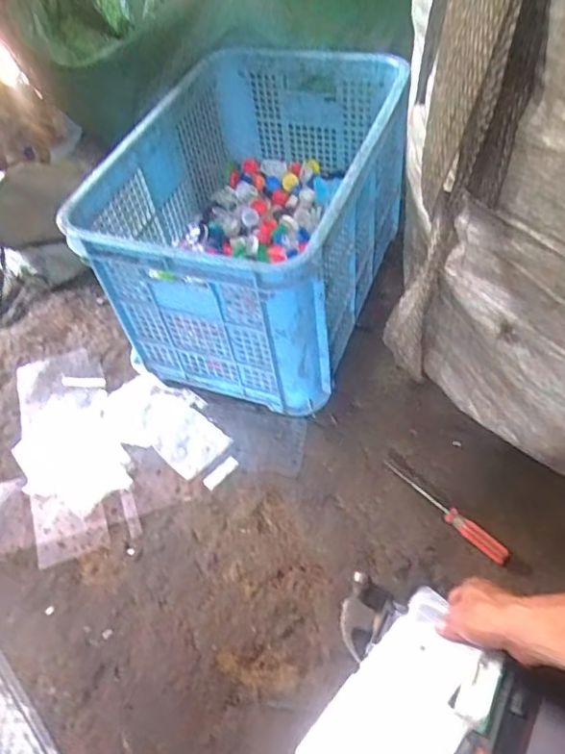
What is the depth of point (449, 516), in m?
0.752
